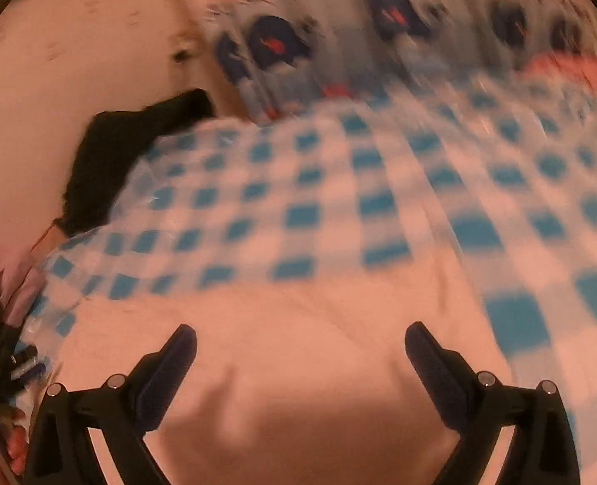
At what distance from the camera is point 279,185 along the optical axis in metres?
0.477

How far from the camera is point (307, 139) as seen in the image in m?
0.513

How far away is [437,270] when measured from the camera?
0.222 metres

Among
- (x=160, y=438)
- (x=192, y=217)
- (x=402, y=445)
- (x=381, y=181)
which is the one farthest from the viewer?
(x=192, y=217)

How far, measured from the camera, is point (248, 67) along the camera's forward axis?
0.676 metres

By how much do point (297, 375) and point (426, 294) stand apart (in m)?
0.134

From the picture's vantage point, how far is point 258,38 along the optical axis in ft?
2.051

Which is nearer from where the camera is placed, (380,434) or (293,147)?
(380,434)

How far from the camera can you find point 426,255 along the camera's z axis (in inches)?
9.55

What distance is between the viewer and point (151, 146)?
605mm

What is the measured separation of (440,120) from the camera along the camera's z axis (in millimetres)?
395

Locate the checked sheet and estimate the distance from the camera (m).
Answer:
(342, 193), 0.391 m

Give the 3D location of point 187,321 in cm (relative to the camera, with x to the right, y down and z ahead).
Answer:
(-12.2, 8.6, 25.5)

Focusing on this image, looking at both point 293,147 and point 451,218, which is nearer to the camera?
point 451,218

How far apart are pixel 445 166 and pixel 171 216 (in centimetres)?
51.5

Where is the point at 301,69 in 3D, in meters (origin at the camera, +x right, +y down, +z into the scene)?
(0.007, -0.579, 0.721)

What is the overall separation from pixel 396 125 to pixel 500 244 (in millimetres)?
315

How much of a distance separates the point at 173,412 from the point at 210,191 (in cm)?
44.5
